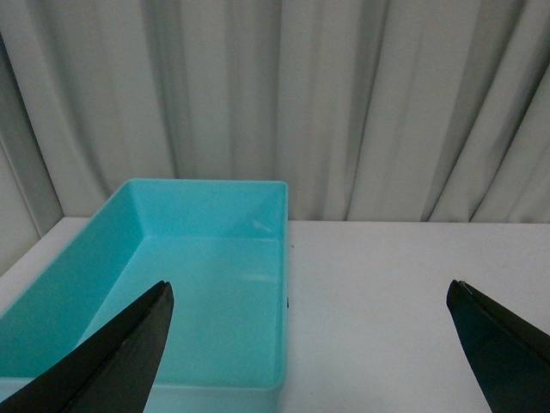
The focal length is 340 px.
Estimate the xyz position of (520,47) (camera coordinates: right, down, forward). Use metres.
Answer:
(0.317, -0.212, 0.439)

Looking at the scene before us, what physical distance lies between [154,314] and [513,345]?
3.32 inches

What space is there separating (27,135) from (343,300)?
0.530 meters

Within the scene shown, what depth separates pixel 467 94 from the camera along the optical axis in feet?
1.598

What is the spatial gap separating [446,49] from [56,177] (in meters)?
0.622

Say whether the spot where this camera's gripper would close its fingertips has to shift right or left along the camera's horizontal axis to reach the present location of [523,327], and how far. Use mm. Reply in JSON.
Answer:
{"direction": "right", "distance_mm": 49}

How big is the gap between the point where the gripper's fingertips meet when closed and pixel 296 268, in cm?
40.6

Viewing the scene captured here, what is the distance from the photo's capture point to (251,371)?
0.355m

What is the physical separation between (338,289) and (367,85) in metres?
0.289

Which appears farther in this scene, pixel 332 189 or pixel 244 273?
pixel 332 189

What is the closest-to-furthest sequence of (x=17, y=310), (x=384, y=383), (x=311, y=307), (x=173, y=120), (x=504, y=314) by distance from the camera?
(x=504, y=314)
(x=17, y=310)
(x=384, y=383)
(x=311, y=307)
(x=173, y=120)

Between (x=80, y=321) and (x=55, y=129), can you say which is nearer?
(x=80, y=321)

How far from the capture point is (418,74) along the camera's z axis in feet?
1.491

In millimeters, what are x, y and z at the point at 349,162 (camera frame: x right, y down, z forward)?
(119, -79, 549)

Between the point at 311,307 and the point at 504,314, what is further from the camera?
the point at 311,307

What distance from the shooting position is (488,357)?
0.084 meters

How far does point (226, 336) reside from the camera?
39.1 cm

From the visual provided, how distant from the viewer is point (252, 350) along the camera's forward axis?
0.376m

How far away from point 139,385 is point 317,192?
51.6 centimetres

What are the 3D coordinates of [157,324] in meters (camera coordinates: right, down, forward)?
(-0.030, 0.029, 0.089)

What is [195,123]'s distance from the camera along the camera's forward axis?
50.7 centimetres

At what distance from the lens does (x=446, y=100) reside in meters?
0.475

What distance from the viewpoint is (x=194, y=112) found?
1.630ft

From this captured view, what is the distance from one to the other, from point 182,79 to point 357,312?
394 mm

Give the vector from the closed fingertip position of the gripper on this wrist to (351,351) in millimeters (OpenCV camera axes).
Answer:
(78, 136, 283)

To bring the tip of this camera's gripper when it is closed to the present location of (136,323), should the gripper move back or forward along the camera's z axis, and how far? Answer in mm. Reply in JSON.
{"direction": "back", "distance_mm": 23}

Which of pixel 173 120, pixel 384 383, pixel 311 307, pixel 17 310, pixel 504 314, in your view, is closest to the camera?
pixel 504 314
